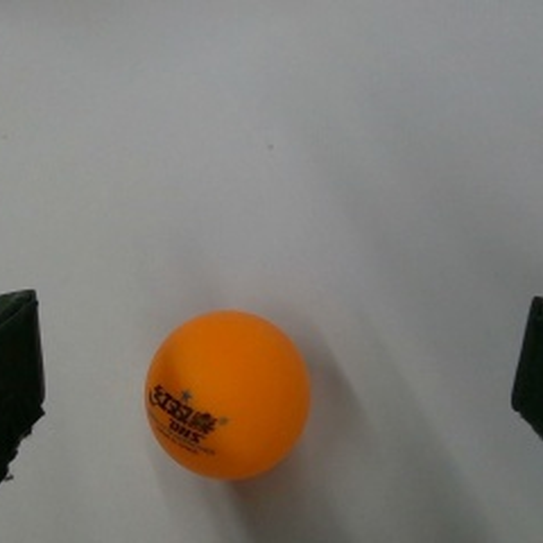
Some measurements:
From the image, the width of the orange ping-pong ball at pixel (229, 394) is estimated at 3.8 centimetres.
